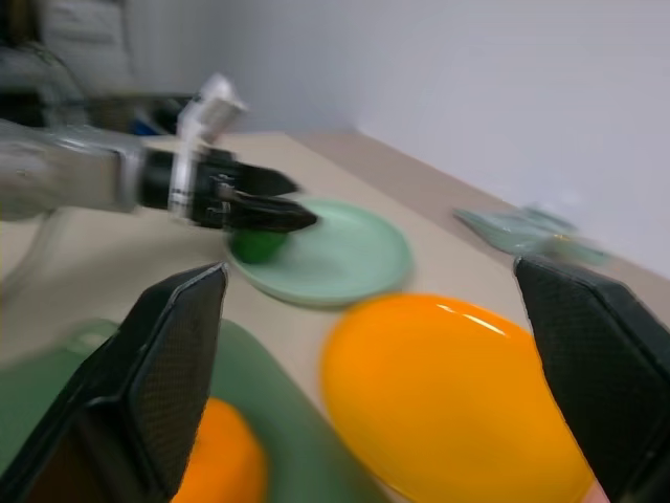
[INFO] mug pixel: No mug visible.
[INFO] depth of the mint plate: 45.3 cm.
